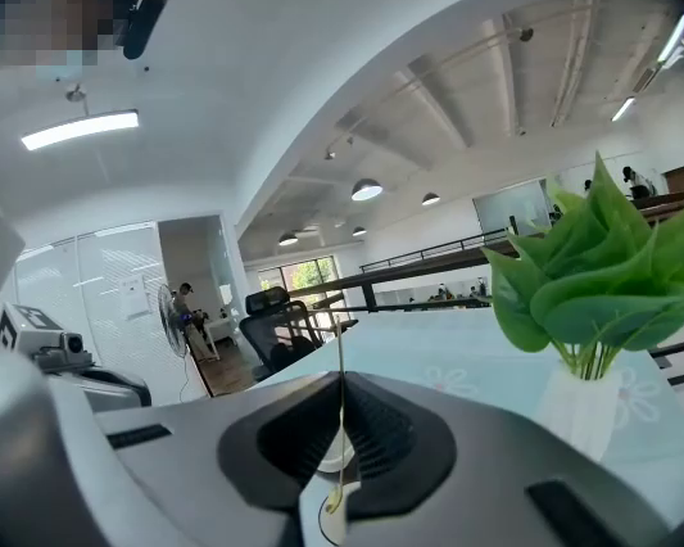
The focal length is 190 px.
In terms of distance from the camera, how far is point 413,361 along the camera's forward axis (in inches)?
19.76

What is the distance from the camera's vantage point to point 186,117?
184.0cm

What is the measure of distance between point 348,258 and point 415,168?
12.331 feet

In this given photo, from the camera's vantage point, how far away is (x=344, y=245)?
720.1cm

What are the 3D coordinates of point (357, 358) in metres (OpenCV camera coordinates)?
(0.052, 0.288, 0.622)

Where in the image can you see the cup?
[330,520]

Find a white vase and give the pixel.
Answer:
(575, 412)

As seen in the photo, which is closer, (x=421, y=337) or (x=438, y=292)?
(x=421, y=337)

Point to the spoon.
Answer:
(342, 353)

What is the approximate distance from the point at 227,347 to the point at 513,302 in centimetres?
551.6

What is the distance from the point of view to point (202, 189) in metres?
2.424

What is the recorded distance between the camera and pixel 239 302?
2.700m

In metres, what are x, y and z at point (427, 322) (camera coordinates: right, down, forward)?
(0.343, 0.198, 0.726)

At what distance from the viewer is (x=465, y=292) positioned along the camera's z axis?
5472mm

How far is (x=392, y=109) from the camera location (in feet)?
9.672

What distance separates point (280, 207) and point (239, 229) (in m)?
2.853

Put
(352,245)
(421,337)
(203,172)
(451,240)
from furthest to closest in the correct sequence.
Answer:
(352,245) → (451,240) → (203,172) → (421,337)

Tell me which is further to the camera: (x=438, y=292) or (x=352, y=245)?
(x=352, y=245)

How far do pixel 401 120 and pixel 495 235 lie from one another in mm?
4405

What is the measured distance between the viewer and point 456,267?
847 millimetres
